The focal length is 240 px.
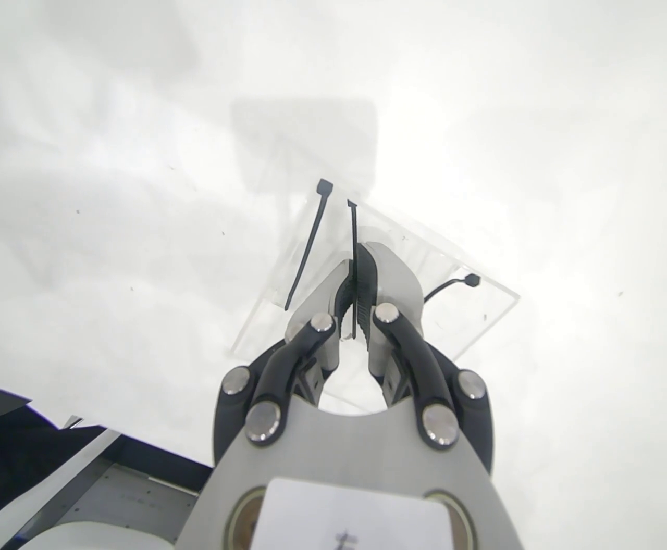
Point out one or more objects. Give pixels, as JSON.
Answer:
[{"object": "zip tie", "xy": [354, 229]}, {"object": "clear plate", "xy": [271, 323]}]

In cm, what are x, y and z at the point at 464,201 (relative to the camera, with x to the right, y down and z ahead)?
(5.8, -3.0, 12.2)

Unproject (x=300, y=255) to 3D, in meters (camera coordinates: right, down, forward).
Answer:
(-0.030, -0.001, 0.134)

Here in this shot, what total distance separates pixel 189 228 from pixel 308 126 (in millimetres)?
85

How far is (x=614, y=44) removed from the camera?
9.7 cm

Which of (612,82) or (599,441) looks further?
(599,441)

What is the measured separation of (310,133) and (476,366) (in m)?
0.185

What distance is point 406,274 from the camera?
0.100 metres

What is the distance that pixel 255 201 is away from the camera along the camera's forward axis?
0.122 meters

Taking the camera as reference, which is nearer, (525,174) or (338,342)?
(338,342)

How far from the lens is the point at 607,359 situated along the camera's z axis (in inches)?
6.38

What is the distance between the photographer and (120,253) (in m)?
0.134

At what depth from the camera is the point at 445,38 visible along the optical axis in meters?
0.097

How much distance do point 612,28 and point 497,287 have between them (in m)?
0.125

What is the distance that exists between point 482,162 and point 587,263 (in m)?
0.090

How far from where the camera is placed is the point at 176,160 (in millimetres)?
115

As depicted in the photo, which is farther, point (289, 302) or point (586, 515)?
point (586, 515)

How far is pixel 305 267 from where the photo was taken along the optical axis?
13.7 centimetres
